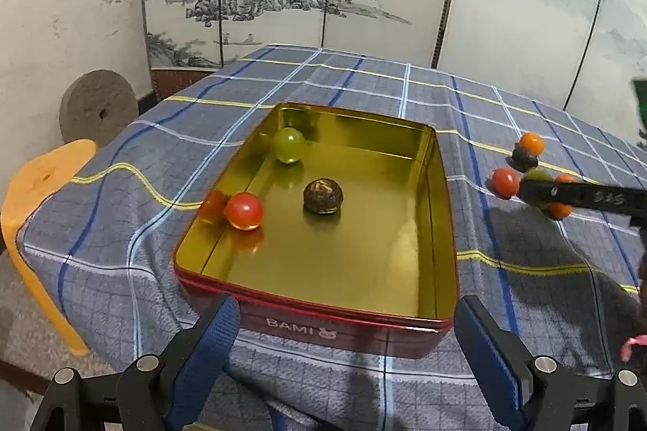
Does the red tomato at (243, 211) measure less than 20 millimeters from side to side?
No
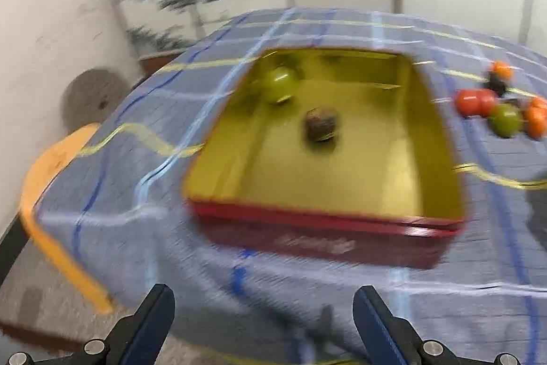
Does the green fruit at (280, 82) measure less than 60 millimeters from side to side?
Yes
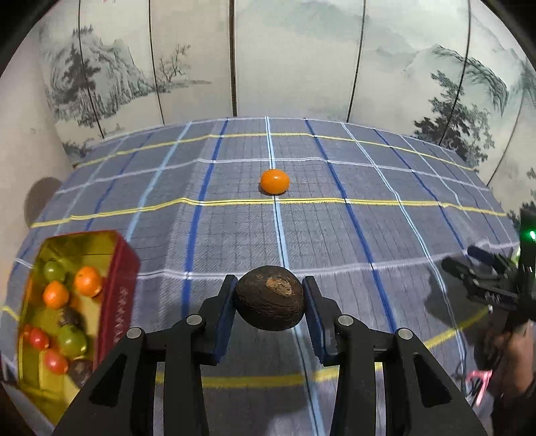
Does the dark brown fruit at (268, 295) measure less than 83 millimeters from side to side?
Yes
